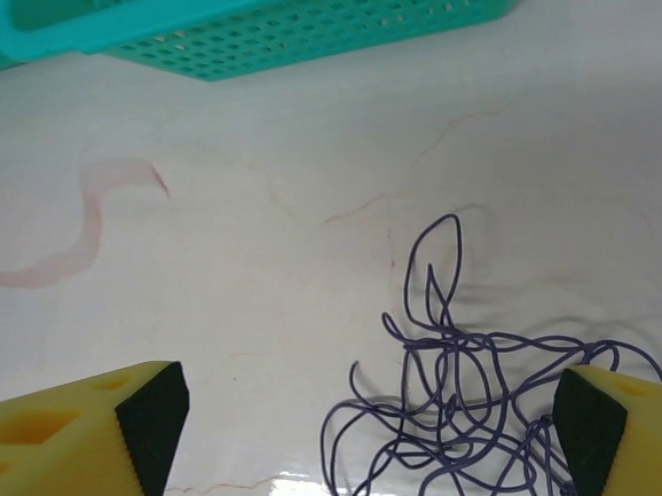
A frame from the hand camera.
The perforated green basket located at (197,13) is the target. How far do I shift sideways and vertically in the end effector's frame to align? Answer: 6.2 centimeters to the left, 6.8 centimeters up
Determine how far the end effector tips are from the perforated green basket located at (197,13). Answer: 14.0 centimeters
